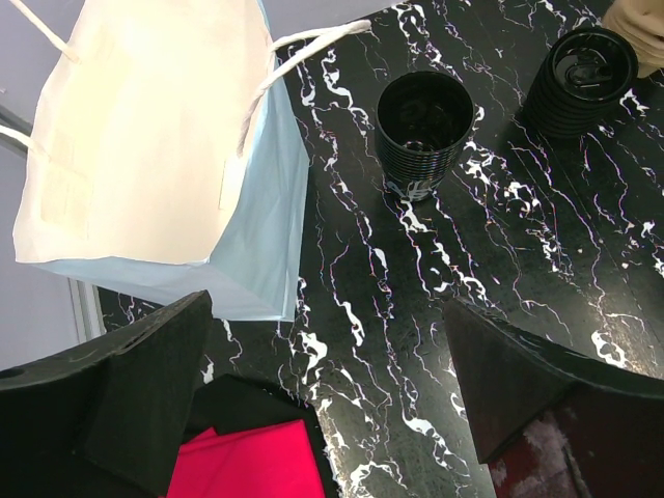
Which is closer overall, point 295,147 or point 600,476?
point 600,476

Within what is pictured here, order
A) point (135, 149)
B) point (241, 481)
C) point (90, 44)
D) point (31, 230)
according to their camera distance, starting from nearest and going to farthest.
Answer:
point (31, 230) < point (90, 44) < point (135, 149) < point (241, 481)

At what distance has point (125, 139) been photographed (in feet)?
1.089

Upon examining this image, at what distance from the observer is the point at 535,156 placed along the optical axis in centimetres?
49.5

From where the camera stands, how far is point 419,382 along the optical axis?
1.447ft

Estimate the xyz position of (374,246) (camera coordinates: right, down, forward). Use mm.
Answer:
(49, -8, 486)

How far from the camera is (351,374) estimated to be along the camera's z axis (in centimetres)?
45.0

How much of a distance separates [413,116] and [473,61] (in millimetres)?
190

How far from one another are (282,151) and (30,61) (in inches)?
14.67

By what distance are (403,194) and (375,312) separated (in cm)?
13.9

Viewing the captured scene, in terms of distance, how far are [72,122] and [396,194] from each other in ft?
1.072

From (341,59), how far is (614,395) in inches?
22.69

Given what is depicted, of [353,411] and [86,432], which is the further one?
[353,411]

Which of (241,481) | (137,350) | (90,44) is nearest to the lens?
(137,350)

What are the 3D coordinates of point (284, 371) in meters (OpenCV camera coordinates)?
(-0.055, 0.135, 0.457)

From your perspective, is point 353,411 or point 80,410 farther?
point 353,411

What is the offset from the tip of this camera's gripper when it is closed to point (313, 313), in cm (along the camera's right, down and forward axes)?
(-2.1, 5.2, 32.2)

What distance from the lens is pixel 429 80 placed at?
0.378 meters

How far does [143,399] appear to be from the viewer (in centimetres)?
9.6

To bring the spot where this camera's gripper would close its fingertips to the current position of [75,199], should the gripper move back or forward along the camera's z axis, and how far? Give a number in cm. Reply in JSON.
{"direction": "forward", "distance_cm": 13.1}

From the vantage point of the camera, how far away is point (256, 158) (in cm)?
24.1

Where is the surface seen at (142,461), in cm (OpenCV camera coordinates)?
(-4.6, 5.0, 9.6)

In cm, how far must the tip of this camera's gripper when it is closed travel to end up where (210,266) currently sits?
9.9

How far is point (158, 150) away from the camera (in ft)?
1.242

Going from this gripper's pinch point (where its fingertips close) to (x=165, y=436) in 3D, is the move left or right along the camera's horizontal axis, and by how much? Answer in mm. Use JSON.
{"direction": "left", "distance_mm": 44}

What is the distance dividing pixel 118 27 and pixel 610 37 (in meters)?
0.476

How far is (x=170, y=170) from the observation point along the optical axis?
0.405 metres
